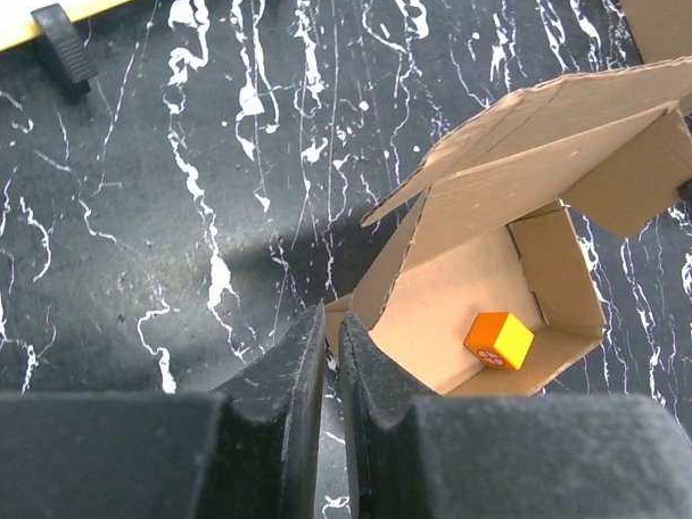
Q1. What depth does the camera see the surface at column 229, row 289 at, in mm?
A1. It's about 248 mm away.

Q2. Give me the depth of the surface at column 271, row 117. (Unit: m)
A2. 0.274 m from the camera.

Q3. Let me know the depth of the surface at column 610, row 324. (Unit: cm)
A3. It's 39.9 cm away.

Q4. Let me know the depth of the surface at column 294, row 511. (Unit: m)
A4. Around 0.070 m.

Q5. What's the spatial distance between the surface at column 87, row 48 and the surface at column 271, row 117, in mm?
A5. I get 103 mm.

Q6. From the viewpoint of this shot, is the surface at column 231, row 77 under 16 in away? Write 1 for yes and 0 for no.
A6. 1

